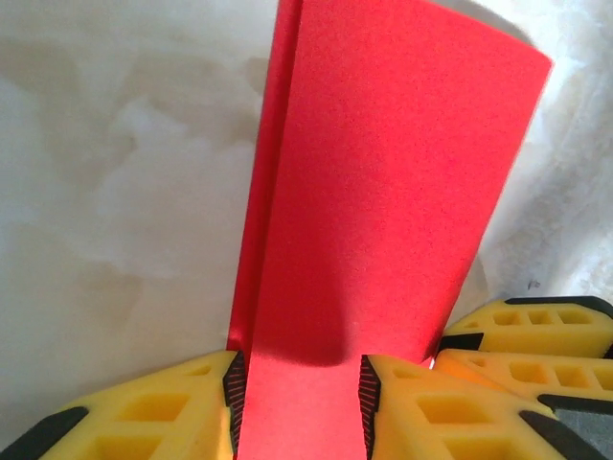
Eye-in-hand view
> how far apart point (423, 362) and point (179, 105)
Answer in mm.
134 mm
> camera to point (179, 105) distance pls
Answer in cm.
6.3 cm
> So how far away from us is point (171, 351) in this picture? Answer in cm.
8.1 cm
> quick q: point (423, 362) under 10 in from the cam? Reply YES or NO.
YES
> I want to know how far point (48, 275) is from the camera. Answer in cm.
6.2 cm
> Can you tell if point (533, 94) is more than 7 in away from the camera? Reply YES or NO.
NO
